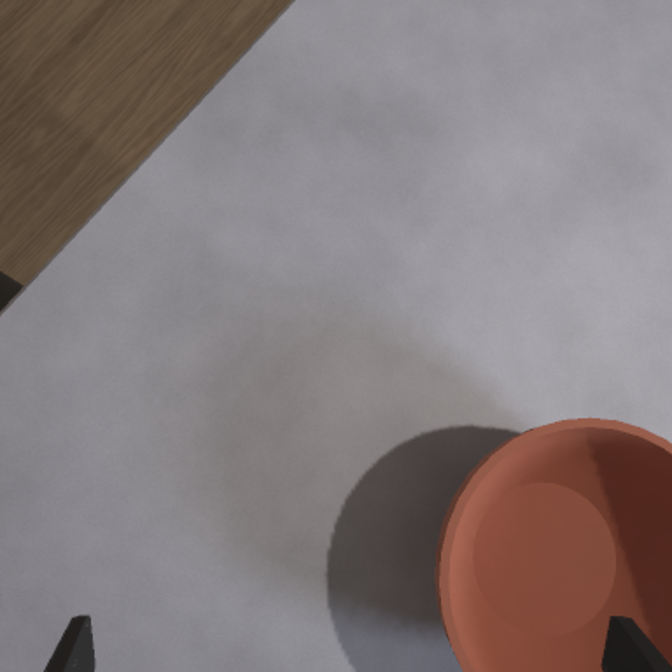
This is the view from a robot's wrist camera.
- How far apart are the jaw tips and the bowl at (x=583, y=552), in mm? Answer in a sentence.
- Measured from the fingertips, the bowl at (x=583, y=552) is 178 mm away.
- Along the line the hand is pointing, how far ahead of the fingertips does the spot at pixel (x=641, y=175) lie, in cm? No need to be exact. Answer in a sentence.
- In the pointing direction, the distance still to close between the jaws and the spot at pixel (x=641, y=175) is 19 cm.
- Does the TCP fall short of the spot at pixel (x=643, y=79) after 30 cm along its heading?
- no
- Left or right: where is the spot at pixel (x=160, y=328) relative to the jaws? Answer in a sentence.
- Measured against the claw, the spot at pixel (x=160, y=328) lies left.
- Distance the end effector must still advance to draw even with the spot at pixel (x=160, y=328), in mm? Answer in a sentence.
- For the fingertips to be even with the spot at pixel (x=160, y=328), the arm must advance 151 mm.
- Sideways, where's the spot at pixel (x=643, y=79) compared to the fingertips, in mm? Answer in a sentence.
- The left/right gap between the gripper fingers and the spot at pixel (x=643, y=79) measures 144 mm right.
